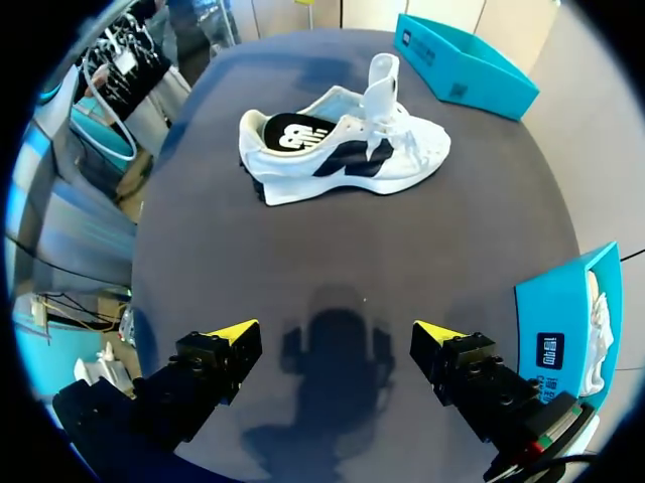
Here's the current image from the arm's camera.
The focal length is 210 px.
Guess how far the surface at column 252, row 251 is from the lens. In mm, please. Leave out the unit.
261
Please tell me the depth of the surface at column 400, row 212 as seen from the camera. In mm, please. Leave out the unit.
274
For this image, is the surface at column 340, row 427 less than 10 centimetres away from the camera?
Nope.
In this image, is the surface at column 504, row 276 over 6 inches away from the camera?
Yep.
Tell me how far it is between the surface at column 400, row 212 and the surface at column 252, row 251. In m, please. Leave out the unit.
0.203
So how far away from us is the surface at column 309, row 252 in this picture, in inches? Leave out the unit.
10.2
